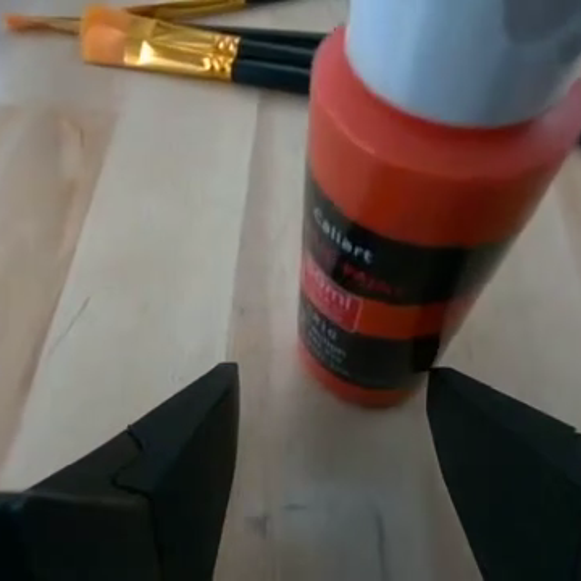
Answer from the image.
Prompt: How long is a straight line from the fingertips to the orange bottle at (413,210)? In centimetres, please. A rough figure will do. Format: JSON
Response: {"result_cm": 6}

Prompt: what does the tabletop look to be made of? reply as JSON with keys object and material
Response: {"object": "tabletop", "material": "wood"}

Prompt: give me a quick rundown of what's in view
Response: An orange-red paint bottle with a pale cap and black label bands stands on a light surface with wood grain. Some paintbrushes with dark handles and shiny metal collars lie behind it to the left. Two black gripper fingers come in from the bottom corners.

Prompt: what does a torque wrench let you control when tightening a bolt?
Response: the torque applied

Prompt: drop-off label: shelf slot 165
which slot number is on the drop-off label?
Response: slot 165

